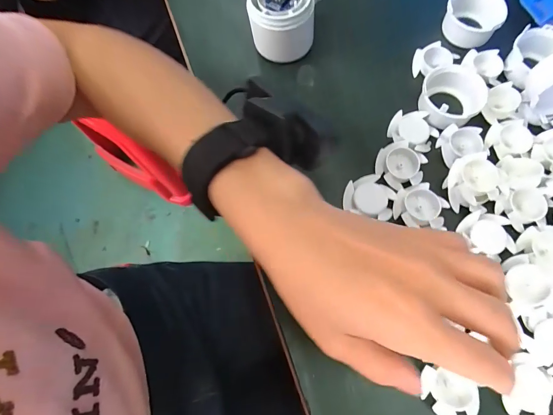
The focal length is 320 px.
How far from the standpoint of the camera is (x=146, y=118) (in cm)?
21.0

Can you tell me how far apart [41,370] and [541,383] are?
31.7 centimetres

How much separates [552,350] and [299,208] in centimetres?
20.0

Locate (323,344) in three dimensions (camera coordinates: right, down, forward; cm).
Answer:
(2.5, 7.1, 16.7)

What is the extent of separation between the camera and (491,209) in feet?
0.814

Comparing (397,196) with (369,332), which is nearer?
(369,332)

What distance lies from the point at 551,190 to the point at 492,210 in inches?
1.78

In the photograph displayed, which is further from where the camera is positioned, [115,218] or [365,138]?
[115,218]

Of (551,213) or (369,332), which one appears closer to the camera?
(369,332)

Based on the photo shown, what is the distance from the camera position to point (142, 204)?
1087 mm

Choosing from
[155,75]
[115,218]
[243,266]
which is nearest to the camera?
[155,75]

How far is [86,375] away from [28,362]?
4.4 cm

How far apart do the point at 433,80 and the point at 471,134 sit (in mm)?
61

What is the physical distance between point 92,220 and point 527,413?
3.771ft

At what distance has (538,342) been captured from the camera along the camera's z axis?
204 mm

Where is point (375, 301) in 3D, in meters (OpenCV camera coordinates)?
(0.046, 0.043, 0.145)

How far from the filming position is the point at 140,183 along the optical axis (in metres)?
0.983

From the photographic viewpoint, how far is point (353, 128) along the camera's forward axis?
273 mm

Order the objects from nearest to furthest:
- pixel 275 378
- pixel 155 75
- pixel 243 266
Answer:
1. pixel 155 75
2. pixel 275 378
3. pixel 243 266

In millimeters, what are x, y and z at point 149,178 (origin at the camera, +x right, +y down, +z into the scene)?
(-353, -82, 942)

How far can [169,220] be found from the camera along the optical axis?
1063 millimetres

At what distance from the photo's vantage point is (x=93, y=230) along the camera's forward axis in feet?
3.502

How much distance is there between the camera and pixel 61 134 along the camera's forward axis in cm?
100.0
